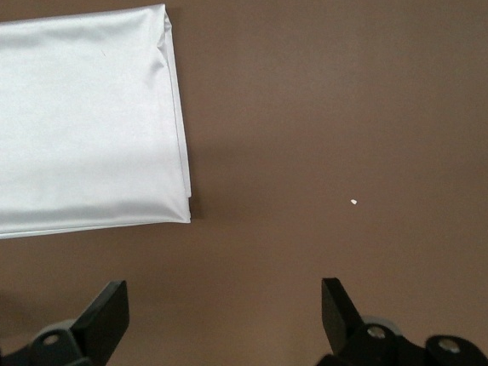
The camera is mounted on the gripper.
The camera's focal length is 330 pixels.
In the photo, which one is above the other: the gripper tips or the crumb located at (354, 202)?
The crumb located at (354, 202) appears above the gripper tips in the photo.
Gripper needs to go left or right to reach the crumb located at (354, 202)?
My answer: right.
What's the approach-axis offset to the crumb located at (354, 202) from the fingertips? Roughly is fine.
15 inches or so.
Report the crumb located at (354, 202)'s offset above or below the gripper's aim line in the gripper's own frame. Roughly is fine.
It's 2 inches down in the gripper's frame.
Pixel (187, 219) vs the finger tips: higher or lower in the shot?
Pixel (187, 219) is higher in the shot.
